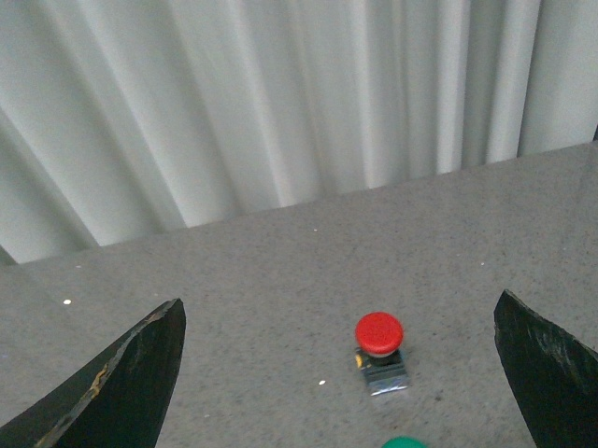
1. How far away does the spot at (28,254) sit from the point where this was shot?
0.625 m.
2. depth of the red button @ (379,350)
0.284 m.
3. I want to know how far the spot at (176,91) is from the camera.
0.503 m.
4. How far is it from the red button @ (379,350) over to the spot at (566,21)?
0.494 m.
